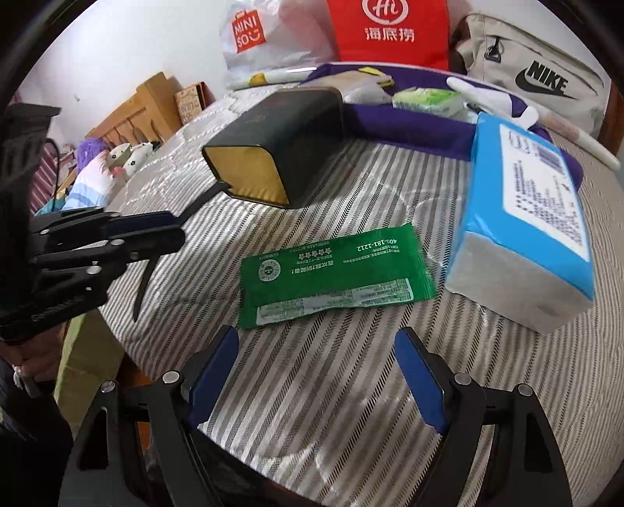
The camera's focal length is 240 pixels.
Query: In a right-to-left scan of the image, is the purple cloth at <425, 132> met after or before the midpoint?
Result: before
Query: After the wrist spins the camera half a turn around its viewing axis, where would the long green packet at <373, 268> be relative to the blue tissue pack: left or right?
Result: right
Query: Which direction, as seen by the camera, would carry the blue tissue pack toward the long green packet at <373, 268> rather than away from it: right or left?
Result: left
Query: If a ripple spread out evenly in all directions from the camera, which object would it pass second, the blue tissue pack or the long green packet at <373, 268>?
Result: the long green packet
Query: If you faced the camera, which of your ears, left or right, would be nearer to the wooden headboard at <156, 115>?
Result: right
